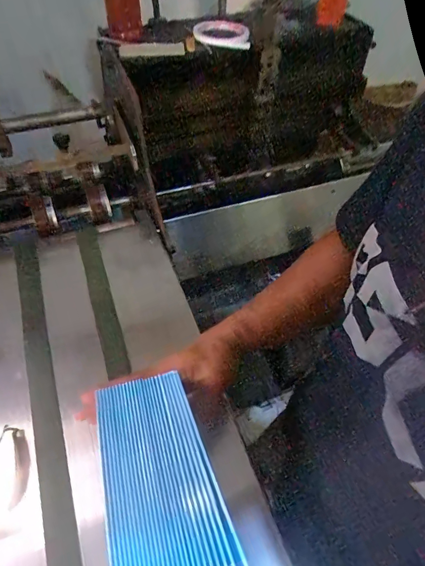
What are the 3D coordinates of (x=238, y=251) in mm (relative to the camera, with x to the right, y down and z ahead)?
(64, -76, 941)

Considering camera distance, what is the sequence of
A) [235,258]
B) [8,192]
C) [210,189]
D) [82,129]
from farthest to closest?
[235,258] → [210,189] → [82,129] → [8,192]

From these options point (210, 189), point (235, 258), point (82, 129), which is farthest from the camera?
point (235, 258)

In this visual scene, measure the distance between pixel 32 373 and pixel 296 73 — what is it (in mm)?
699

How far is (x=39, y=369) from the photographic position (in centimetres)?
50.4

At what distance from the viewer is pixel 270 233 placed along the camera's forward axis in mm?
937

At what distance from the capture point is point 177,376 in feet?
1.195

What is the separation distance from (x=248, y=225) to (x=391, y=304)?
2.208 feet

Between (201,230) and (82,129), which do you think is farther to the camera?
(201,230)

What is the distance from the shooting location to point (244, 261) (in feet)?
3.157

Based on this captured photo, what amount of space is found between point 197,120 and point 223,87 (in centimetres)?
7.2

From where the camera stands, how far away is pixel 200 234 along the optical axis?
0.869 m

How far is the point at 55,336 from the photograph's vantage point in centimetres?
77.4

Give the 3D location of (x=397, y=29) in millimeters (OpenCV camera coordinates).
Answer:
(554, -761, 1164)

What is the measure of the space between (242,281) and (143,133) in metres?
0.476

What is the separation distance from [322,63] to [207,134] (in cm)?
28.2

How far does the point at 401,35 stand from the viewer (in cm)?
117.5

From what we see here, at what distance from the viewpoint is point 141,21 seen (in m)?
0.737

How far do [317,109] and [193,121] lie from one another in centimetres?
29.1

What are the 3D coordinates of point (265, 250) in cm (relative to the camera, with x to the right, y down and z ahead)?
(13.2, -8.2, 96.2)

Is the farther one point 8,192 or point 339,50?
point 339,50

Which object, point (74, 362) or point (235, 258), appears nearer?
point (74, 362)

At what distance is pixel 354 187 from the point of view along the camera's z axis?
92.6 centimetres
